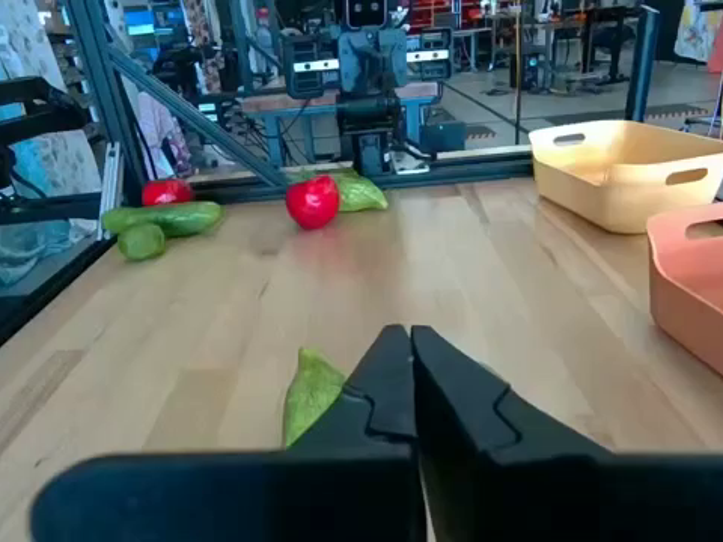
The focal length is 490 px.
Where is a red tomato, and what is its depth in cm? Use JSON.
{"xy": [309, 196], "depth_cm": 59.8}
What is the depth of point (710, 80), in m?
4.355
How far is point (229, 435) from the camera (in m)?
0.305
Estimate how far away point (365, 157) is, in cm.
71.9
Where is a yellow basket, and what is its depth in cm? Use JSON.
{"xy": [624, 170], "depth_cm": 47.4}
